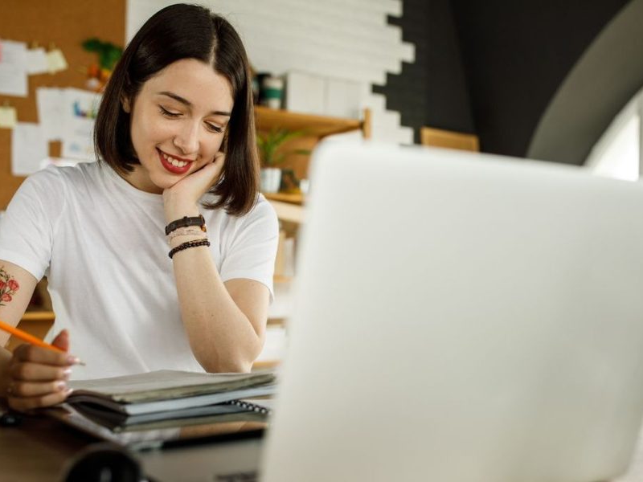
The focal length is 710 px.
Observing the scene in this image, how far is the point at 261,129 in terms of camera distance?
375cm

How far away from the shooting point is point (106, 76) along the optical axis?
328 centimetres

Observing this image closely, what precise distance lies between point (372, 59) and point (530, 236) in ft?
12.3

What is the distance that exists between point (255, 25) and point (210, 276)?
2778 millimetres

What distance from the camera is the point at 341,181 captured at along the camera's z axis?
41 centimetres

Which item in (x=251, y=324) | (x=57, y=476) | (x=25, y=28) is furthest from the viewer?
(x=25, y=28)

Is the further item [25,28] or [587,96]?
[587,96]

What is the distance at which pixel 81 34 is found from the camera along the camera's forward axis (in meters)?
3.26

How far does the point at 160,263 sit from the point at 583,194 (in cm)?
100

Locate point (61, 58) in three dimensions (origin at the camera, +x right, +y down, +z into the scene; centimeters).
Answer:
(-117, -82, 319)

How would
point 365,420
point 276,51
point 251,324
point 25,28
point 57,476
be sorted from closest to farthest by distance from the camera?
point 365,420, point 57,476, point 251,324, point 25,28, point 276,51

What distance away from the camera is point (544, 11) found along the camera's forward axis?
3859 mm

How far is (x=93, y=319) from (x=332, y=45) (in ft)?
9.68

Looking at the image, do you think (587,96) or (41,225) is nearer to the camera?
(41,225)

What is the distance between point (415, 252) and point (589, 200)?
150 millimetres

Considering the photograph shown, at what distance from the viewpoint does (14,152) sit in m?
3.09

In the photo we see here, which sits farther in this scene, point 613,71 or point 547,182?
point 613,71

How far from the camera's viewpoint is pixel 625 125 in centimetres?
396

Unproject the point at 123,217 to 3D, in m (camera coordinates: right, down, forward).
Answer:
(-0.39, -0.05, 1.38)

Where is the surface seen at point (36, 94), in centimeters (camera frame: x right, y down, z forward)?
(-126, -65, 315)

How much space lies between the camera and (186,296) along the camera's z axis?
1.20 m

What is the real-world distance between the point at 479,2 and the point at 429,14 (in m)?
0.31

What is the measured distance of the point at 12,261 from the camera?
1199 millimetres
